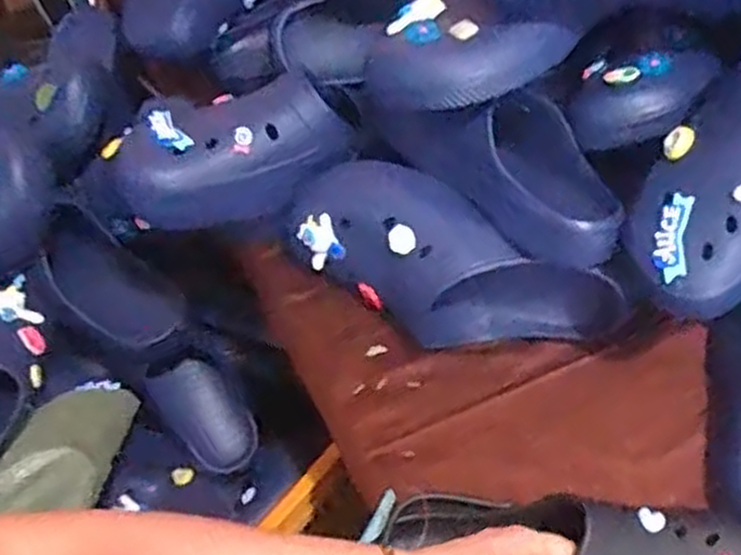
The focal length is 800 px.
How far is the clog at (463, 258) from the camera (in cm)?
66.6
